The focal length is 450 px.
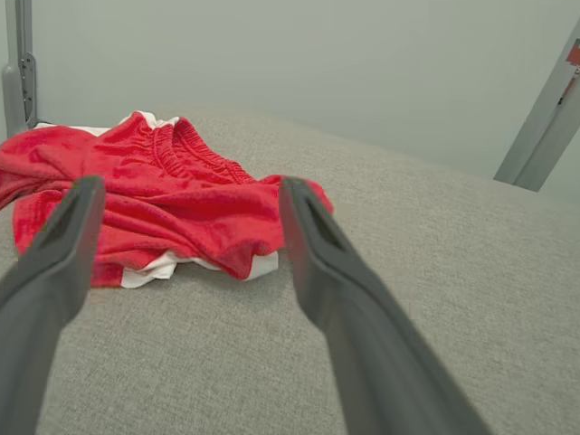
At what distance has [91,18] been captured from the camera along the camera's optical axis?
0.806 meters

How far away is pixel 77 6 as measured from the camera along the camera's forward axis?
0.797m

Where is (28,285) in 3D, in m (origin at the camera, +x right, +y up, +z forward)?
(-0.043, -0.012, 0.068)

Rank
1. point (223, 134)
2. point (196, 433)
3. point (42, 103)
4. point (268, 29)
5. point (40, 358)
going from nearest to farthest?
point (40, 358) < point (196, 433) < point (223, 134) < point (268, 29) < point (42, 103)

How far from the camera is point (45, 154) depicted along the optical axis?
33.4cm

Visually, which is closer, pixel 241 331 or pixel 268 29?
pixel 241 331

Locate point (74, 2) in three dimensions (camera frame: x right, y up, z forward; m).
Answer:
(-0.430, 0.442, 0.793)

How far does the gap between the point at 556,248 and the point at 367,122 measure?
46.2 centimetres

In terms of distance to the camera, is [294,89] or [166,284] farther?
[294,89]

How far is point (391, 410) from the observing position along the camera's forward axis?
6.5cm

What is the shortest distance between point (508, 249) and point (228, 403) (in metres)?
0.277

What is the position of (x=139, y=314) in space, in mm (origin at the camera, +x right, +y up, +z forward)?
(-87, -58, 255)

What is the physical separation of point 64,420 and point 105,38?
82.5 cm

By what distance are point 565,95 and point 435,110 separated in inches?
7.14

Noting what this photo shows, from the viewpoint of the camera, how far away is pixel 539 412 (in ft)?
0.929

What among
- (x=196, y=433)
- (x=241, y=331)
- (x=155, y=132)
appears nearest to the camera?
(x=196, y=433)

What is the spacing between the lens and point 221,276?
293mm

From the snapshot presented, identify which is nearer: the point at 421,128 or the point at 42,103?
the point at 421,128

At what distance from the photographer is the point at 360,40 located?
0.771m

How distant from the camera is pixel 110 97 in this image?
890 mm

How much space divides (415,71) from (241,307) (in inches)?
25.11

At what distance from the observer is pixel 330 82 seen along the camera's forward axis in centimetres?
81.6

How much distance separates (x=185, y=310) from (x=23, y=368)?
0.684 ft
